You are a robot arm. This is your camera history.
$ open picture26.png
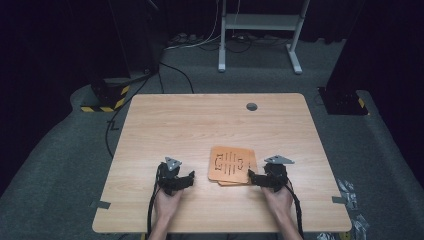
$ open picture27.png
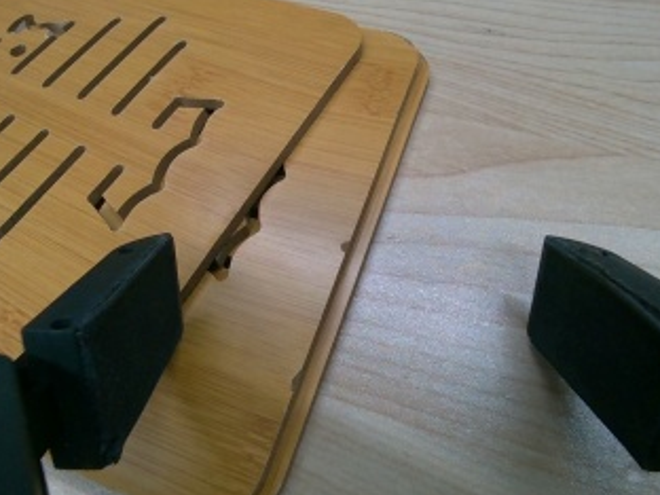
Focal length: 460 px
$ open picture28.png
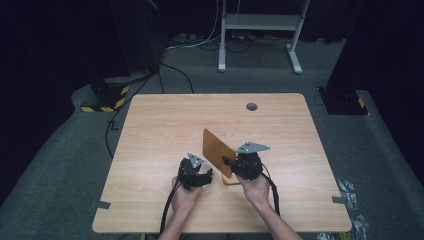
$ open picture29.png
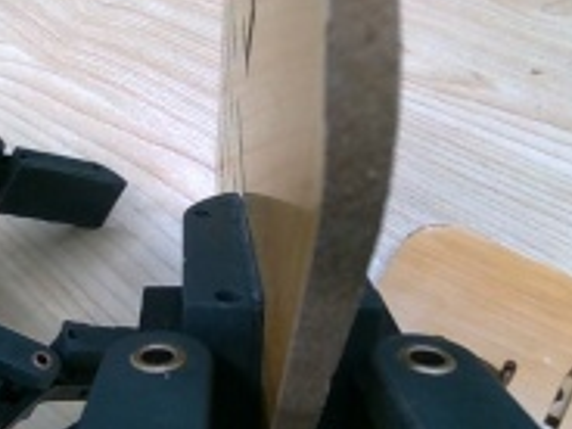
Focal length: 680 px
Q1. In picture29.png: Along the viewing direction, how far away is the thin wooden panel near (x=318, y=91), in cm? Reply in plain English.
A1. About 5.0 cm from the camera.

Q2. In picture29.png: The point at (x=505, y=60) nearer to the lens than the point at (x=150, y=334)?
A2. no

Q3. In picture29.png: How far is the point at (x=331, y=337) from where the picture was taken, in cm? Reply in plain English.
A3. The depth is 6.2 cm.

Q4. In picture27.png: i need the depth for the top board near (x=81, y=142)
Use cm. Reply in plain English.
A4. Around 13.0 cm.

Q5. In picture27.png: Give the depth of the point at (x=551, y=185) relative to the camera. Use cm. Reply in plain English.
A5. Roughly 12.0 cm from the viewpoint.

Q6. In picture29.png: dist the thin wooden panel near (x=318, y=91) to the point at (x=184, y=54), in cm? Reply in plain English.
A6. It's about 25.7 cm.

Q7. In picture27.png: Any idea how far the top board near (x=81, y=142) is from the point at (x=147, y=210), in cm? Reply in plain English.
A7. 3.5 cm or so.

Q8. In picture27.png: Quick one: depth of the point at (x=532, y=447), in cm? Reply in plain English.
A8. It's roughly 9.2 cm from the lens.

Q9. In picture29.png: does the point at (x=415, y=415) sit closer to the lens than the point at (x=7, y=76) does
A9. yes

